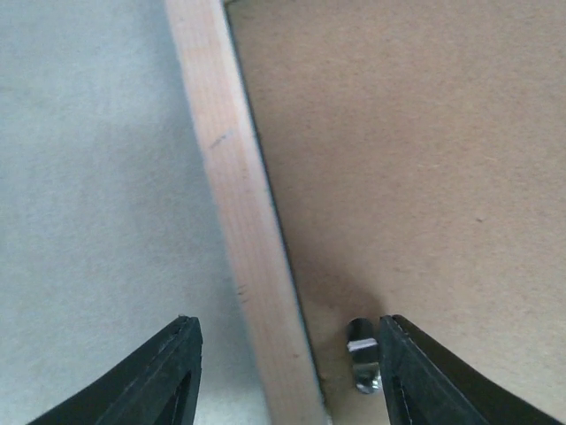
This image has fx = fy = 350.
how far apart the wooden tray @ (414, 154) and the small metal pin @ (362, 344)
0.059 metres
